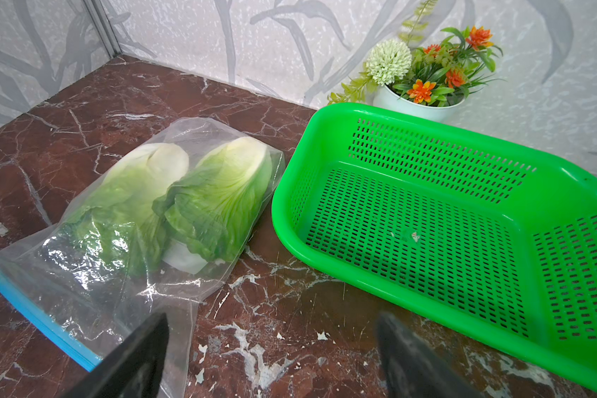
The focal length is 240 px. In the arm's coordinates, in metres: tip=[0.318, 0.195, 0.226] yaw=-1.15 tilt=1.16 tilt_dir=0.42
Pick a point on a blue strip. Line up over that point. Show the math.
Blue strip: at (66, 342)
Where the gripper would land: (269, 372)
Error right in the image ≈ -0.195 m
Error up in the image ≈ 0.016 m
Image right, in the arm's axes = (cos(yaw), sin(yaw)) = (cos(-1.15), sin(-1.15)) = (0.408, -0.913)
Image up, in the arm's axes = (-sin(yaw), cos(yaw)) = (0.913, 0.408)
Move = error right · image right + error up · image up = -0.195 · (0.408, -0.913) + 0.016 · (0.913, 0.408) = (-0.065, 0.185) m
New position = tip + move = (0.318, 0.195) + (-0.065, 0.185) = (0.253, 0.380) m
Length of the move = √((-0.065)² + 0.185²) = 0.196 m
Already lined up (within 0.02 m)? 0.196 ≥ 0.02, so no
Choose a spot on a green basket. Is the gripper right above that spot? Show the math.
Green basket: at (449, 219)
Where the gripper would land: (269, 372)
Error right in the image ≈ 0.279 m
Error up in the image ≈ 0.181 m
Image right, in the arm's axes = (cos(yaw), sin(yaw)) = (cos(-1.15), sin(-1.15)) = (0.408, -0.913)
Image up, in the arm's axes = (-sin(yaw), cos(yaw)) = (0.913, 0.408)
Move = error right · image right + error up · image up = 0.279 · (0.408, -0.913) + 0.181 · (0.913, 0.408) = (0.279, -0.181) m
New position = tip + move = (0.318, 0.195) + (0.279, -0.181) = (0.597, 0.014) m
Length of the move = √(0.279² + (-0.181)²) = 0.333 m
Lined up (within 0.02 m)? 0.333 ≥ 0.02, so no
